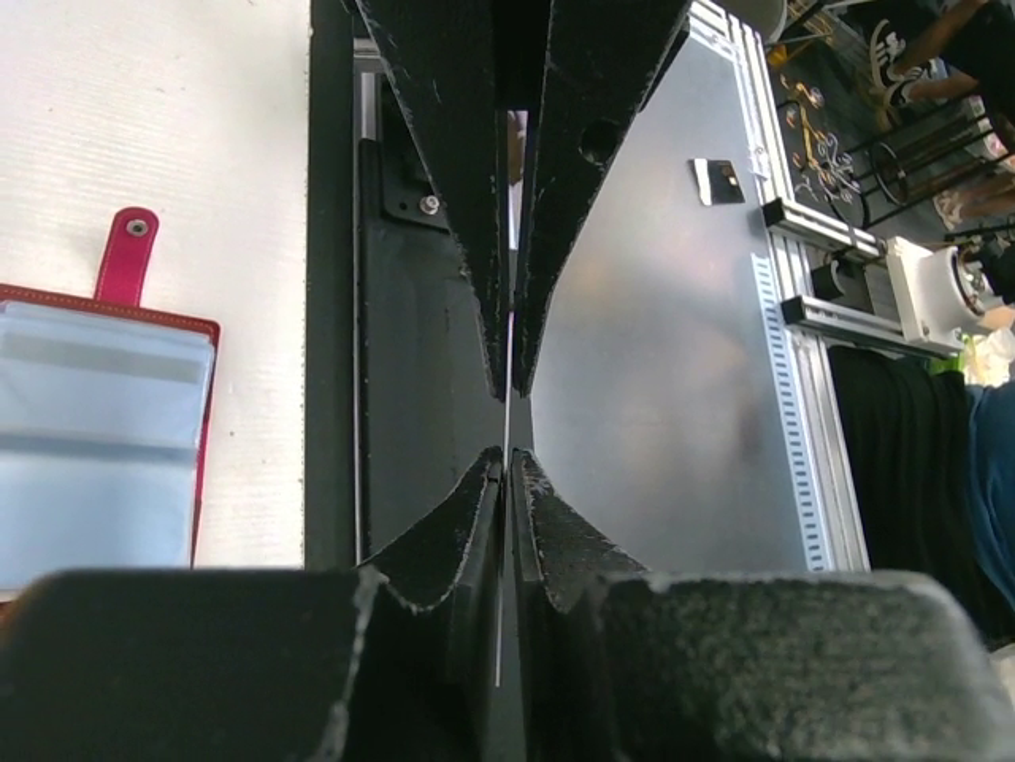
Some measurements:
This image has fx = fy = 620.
Could you tell me how long the red tab strap is in the real world? around 5.0 centimetres
